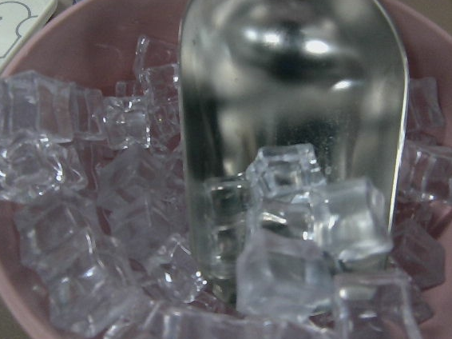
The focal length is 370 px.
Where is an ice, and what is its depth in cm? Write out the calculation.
Pixel: (301, 293)
Edge pixels: (236, 268), (331, 284)
Span in the image = sqrt((331 - 236)^2 + (284 - 268)^2) = 96 px
Physical span: about 2.8 cm
Distance = focal length * physical span / span in the image = 370 * 2.8 / 96 = 10.8 cm
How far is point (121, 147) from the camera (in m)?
0.17
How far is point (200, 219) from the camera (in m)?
0.14
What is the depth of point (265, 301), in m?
0.11
